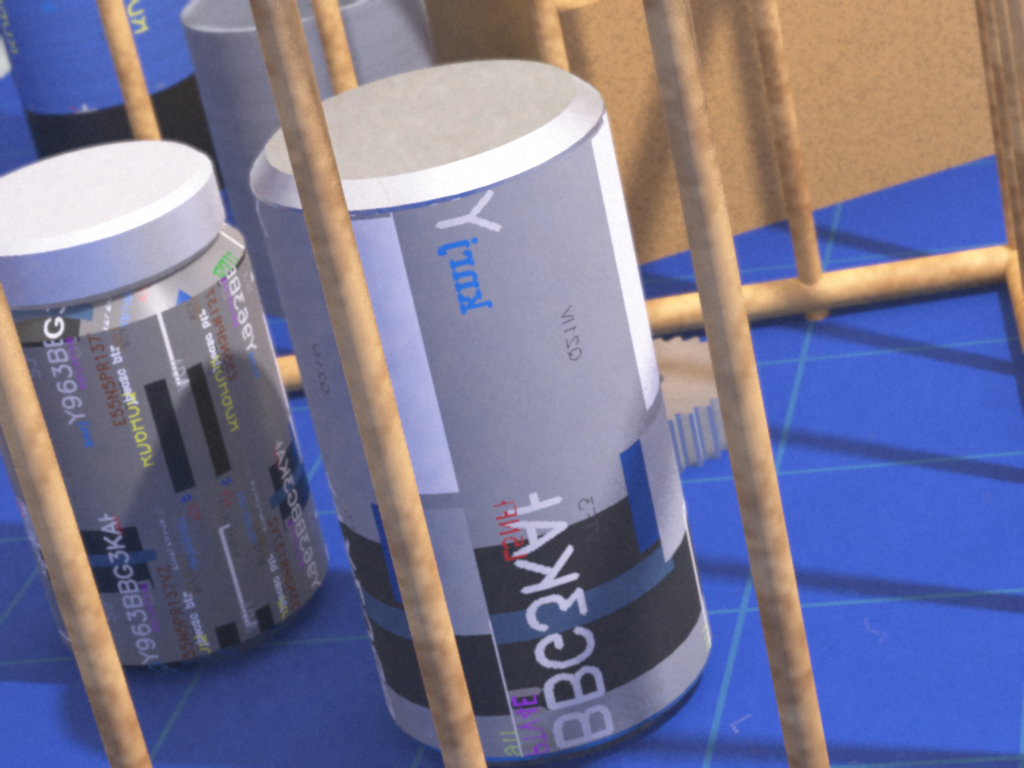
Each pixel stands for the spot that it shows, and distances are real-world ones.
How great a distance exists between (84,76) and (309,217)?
1.510 ft

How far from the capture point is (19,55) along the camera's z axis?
0.813 m

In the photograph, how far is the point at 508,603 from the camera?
18.83 inches

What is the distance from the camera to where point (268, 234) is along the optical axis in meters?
0.469

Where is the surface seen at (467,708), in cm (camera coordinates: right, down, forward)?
(-0.7, 4.9, 39.8)

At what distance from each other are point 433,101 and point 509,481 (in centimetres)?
7.2

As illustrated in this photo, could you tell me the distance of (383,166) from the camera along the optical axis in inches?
17.86

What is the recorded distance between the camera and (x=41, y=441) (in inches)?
15.08

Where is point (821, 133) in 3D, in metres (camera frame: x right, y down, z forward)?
(0.085, -0.069, 0.714)

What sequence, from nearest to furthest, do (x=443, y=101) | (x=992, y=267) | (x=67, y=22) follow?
(x=443, y=101) → (x=992, y=267) → (x=67, y=22)

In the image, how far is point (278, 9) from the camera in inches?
13.79

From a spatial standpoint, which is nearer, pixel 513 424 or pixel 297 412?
pixel 513 424

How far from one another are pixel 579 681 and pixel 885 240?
0.243 meters

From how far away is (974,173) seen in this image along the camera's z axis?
72.2 cm

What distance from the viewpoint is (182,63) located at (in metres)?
0.820

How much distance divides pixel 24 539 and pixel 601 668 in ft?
0.661

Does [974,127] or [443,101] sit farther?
[974,127]

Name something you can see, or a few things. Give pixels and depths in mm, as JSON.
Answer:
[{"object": "can", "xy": [503, 403], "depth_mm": 462}]
